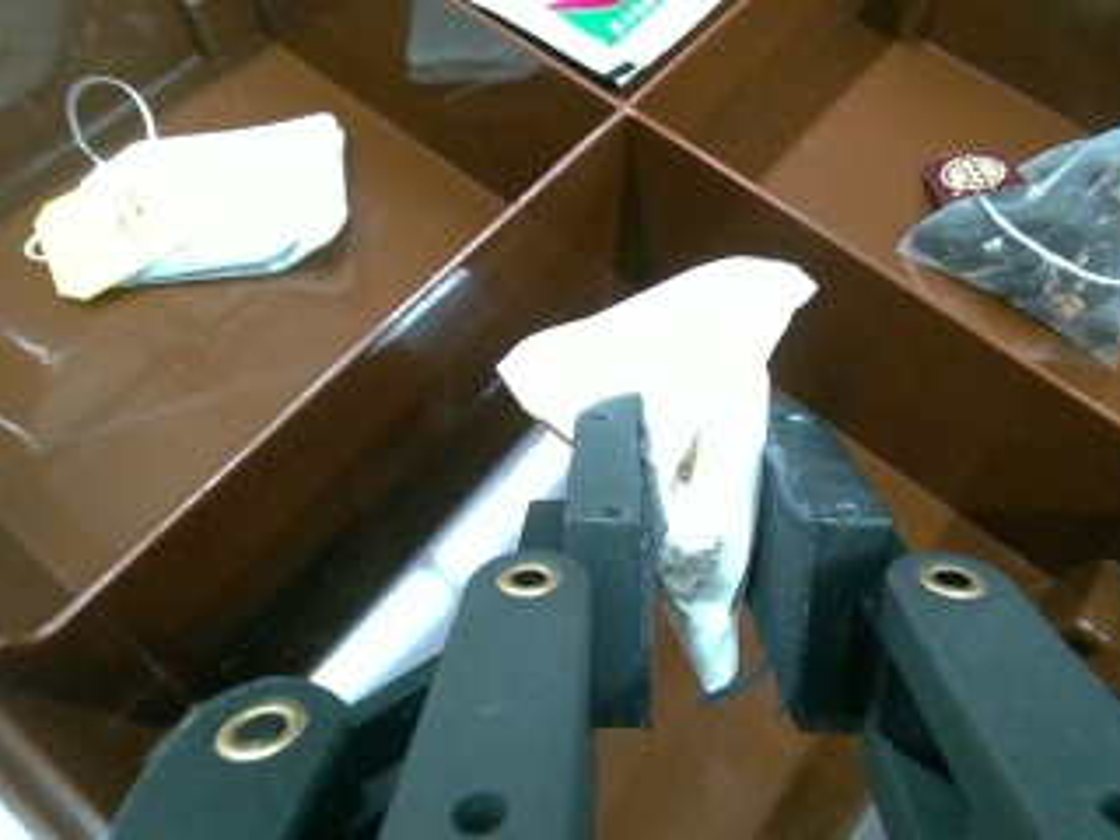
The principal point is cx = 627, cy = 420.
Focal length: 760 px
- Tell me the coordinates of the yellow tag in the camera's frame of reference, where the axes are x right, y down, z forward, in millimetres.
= (-112, -39, 164)
